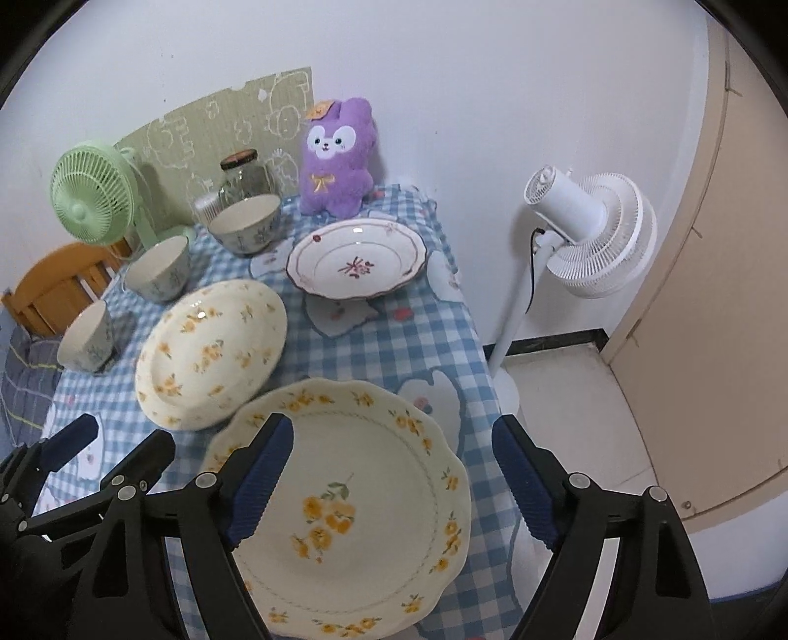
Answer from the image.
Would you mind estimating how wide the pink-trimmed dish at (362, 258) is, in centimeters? 17.5 cm
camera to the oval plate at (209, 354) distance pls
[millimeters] 311 mm
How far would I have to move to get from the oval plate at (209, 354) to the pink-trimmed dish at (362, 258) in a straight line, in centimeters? 23.6 cm
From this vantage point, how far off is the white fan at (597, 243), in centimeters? 45.6 cm
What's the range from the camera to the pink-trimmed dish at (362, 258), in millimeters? 405 mm
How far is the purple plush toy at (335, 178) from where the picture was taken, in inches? 17.5 in
